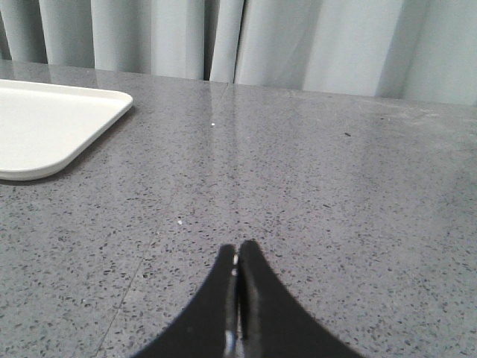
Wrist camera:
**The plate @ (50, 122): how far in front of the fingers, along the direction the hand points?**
About 28.8cm, forward only.

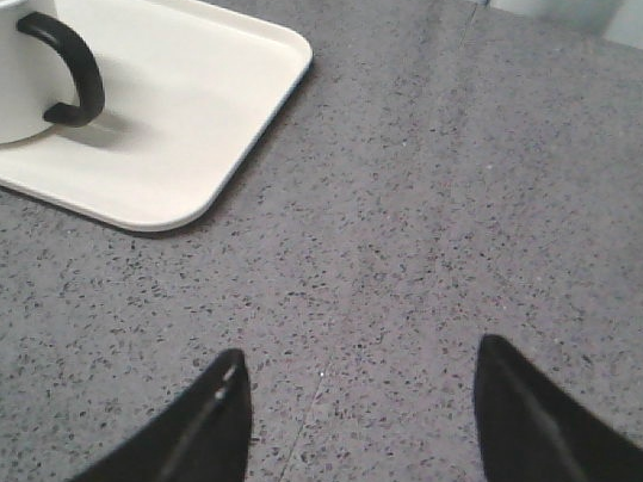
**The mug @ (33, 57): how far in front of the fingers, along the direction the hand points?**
About 22.0cm, forward only.

